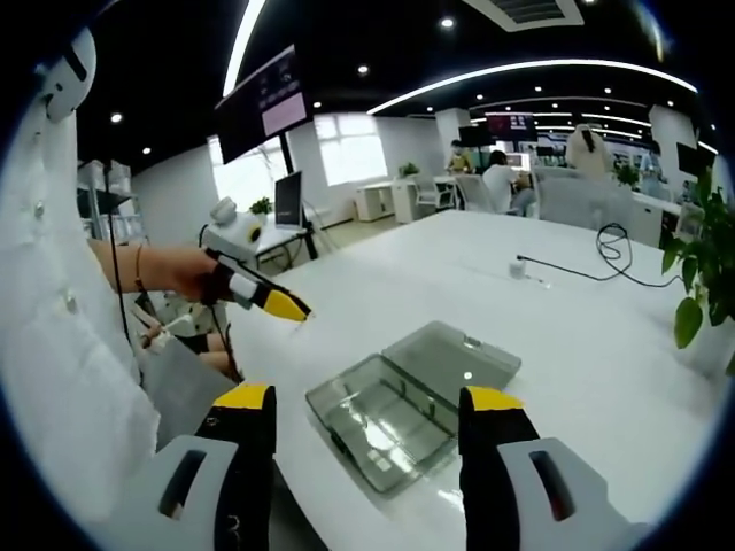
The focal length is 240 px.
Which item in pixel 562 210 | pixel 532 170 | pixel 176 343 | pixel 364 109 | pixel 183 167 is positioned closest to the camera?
pixel 176 343

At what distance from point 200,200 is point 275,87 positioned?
429.7 centimetres

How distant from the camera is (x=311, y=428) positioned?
27.2cm

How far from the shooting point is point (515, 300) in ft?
1.417

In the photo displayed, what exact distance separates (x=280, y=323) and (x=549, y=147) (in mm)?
7640

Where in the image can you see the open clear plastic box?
[459,357]

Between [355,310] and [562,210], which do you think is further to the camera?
[562,210]

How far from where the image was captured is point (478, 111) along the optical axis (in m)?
4.673

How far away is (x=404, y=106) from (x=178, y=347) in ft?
21.319

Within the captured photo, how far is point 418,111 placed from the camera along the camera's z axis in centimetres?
518.1

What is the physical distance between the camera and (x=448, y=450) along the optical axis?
0.689 feet

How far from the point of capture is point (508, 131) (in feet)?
6.400

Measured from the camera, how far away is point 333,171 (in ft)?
16.168

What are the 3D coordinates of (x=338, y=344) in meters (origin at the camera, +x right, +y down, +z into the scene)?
(-0.055, 0.118, 0.431)

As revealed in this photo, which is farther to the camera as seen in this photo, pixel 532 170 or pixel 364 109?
pixel 364 109

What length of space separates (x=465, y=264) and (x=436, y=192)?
10.590 feet

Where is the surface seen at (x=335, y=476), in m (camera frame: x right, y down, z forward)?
(-0.036, 0.220, 0.204)

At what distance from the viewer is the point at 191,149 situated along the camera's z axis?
132.44 inches
